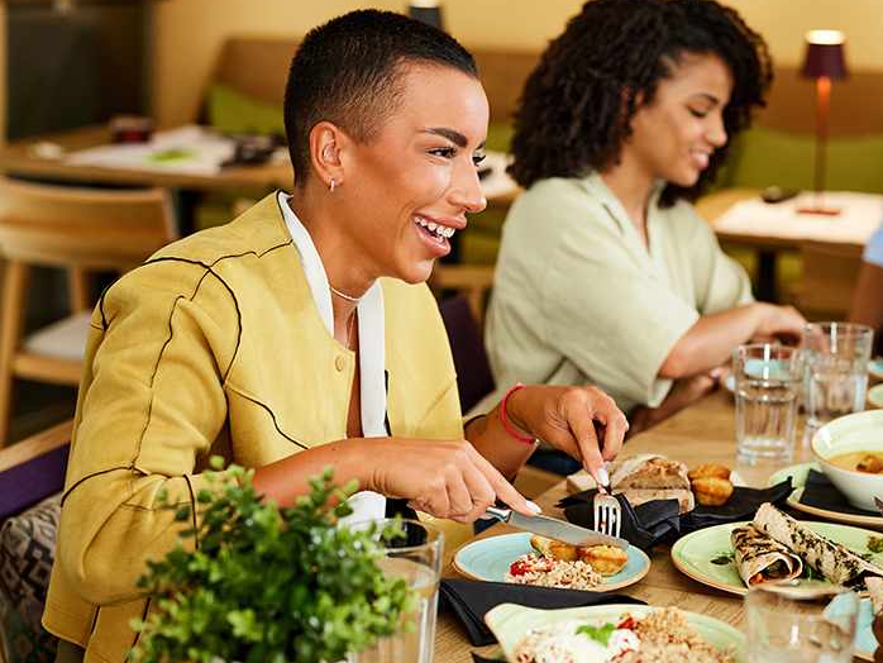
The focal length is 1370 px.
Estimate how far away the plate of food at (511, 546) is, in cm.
151.6
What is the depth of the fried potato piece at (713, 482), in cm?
174.5
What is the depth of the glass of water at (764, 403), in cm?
198.9
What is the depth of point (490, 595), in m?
1.382
